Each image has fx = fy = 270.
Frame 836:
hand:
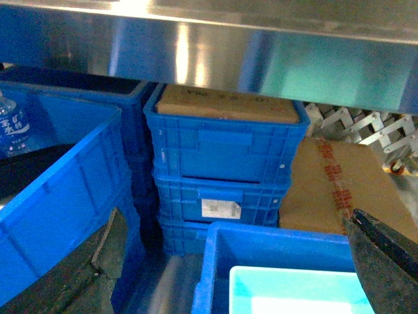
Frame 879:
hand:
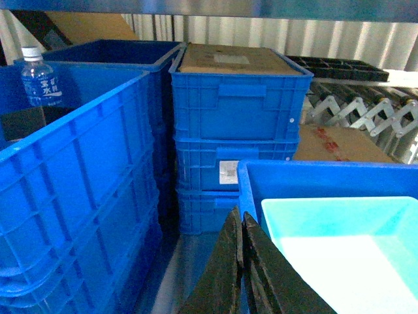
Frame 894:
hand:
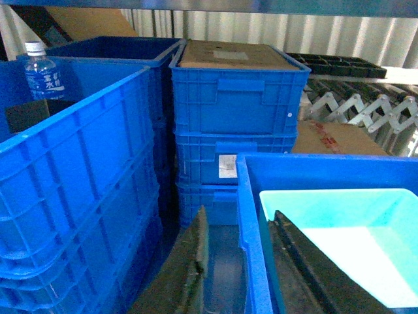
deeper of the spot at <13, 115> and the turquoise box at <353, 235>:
the turquoise box at <353, 235>
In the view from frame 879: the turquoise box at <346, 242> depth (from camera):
55.8 centimetres
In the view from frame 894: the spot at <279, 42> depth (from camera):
155.1 centimetres
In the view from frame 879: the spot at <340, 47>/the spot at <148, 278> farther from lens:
the spot at <340, 47>
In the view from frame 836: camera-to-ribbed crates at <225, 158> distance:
55.5 centimetres
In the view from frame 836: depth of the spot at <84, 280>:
7.1 centimetres
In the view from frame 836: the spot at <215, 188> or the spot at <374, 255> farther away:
the spot at <215, 188>
